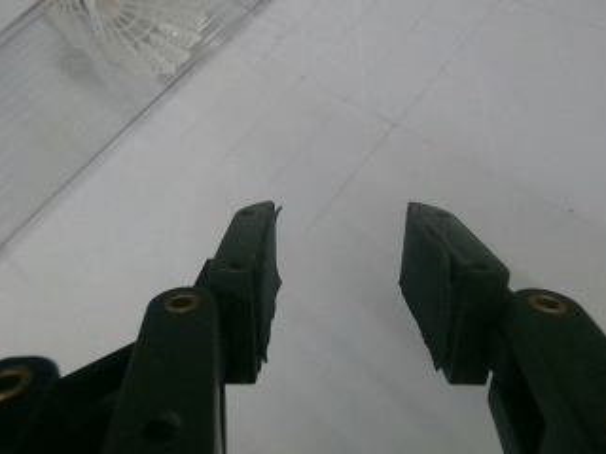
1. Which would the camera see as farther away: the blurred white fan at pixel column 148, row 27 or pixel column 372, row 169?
blurred white fan at pixel column 148, row 27
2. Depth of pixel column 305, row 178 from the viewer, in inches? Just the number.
7.9
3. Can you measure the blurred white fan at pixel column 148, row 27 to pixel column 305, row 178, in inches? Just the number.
6.1
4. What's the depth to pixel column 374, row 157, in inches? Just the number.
7.8
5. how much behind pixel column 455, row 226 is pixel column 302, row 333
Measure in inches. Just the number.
3.1
